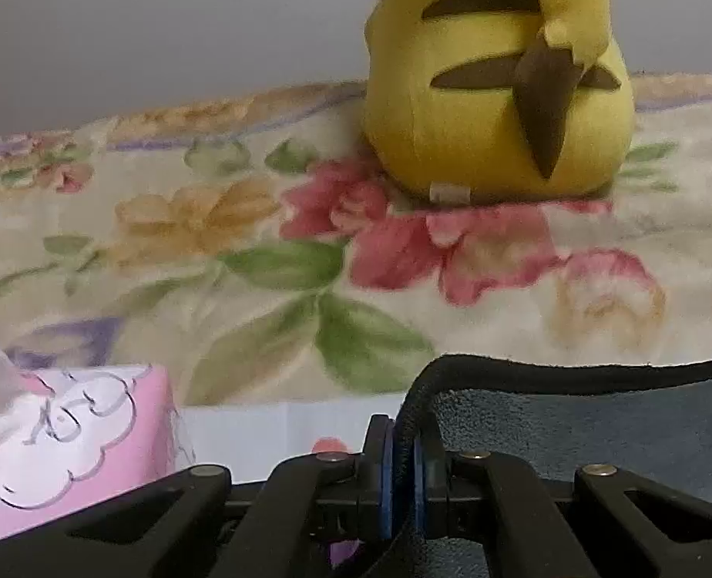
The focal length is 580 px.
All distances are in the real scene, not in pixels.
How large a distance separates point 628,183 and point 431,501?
0.447 m

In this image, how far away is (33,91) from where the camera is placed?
1.299 m

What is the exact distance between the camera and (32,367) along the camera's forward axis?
31.2 cm

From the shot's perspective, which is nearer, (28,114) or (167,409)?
(167,409)

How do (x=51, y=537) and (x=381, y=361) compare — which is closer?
(x=51, y=537)

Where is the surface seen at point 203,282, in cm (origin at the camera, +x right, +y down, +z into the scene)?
(-10.2, -0.4, 37.6)

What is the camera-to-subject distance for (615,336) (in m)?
0.306

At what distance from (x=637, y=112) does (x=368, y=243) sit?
0.434 metres

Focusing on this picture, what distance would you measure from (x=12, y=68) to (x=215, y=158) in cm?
114.6

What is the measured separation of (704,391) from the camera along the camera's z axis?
0.207m

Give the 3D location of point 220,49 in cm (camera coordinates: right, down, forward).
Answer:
(-34.3, -58.8, 130.6)

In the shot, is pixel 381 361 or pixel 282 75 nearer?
pixel 381 361

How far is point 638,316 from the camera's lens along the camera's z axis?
318 mm

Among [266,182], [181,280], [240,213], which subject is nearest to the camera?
[181,280]

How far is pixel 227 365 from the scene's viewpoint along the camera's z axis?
31.0cm

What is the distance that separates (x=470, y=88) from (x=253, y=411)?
270 mm

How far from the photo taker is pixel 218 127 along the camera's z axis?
617 millimetres

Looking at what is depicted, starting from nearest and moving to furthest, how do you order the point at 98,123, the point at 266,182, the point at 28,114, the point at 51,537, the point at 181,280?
the point at 51,537, the point at 181,280, the point at 266,182, the point at 98,123, the point at 28,114

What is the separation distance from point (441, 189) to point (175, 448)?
0.989 feet

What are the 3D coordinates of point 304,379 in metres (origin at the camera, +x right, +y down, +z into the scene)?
(-0.027, 0.047, 0.295)

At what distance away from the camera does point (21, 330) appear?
339mm

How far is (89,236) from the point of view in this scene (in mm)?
440

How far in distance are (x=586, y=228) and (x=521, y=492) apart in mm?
355
